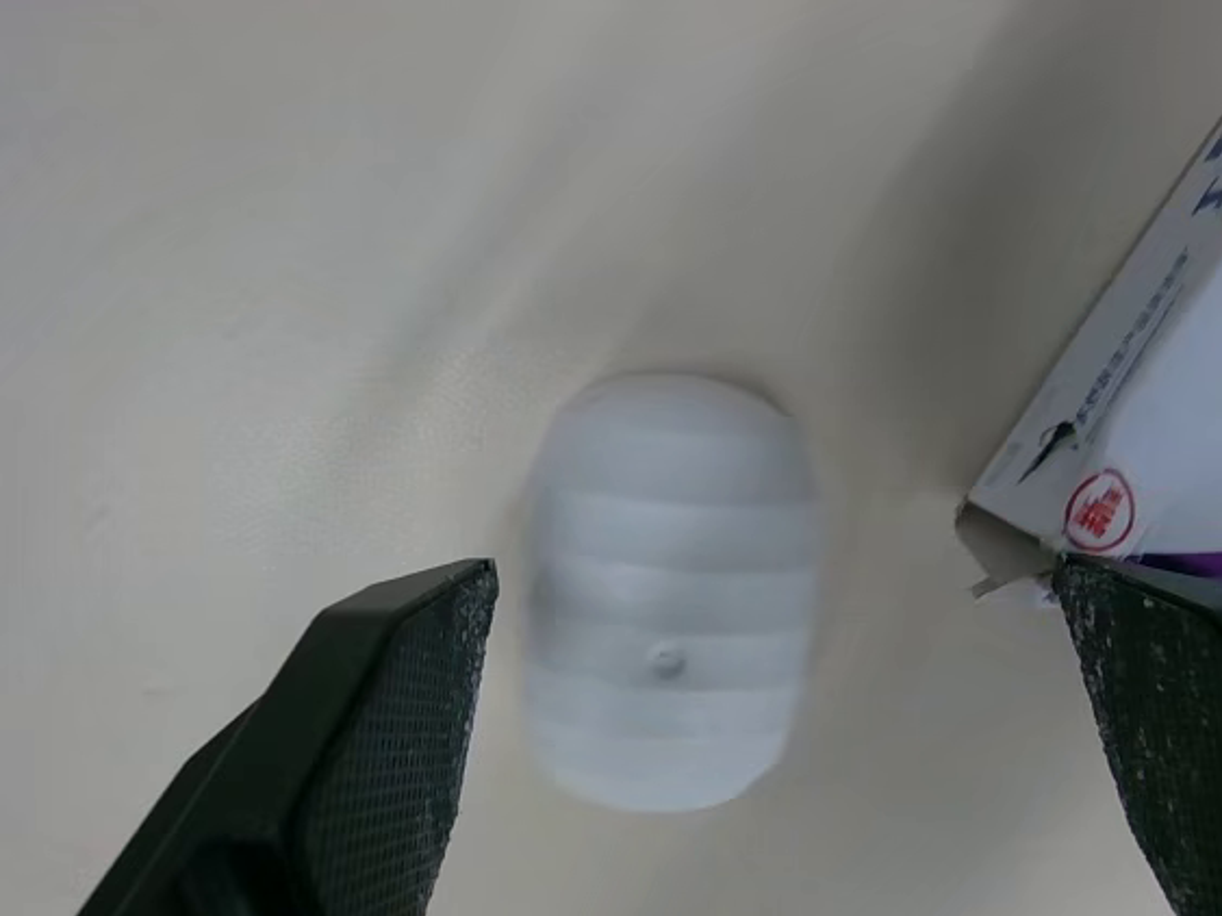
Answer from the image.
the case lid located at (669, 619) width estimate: 4.3 centimeters
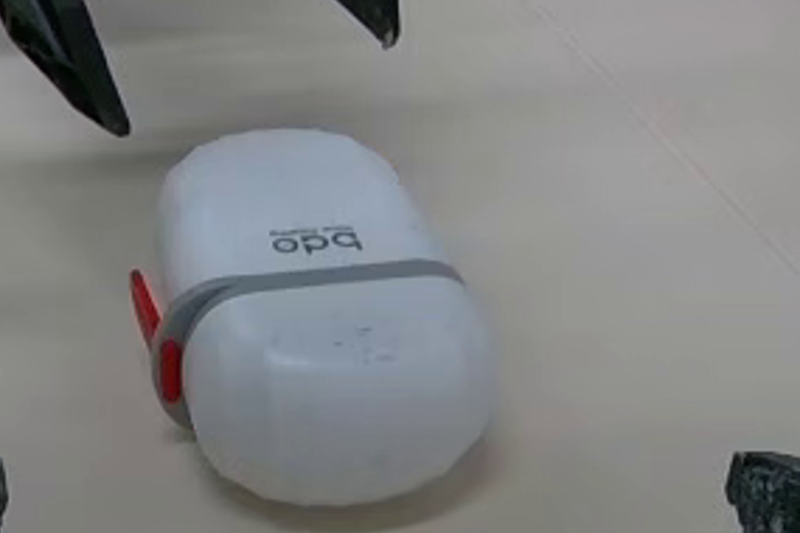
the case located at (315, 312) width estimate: 6.9 centimeters
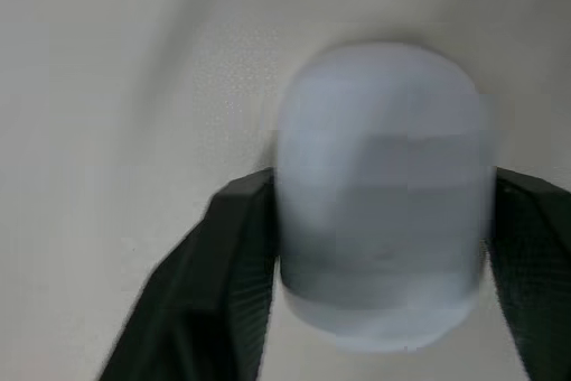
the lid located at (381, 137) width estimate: 4.3 centimeters
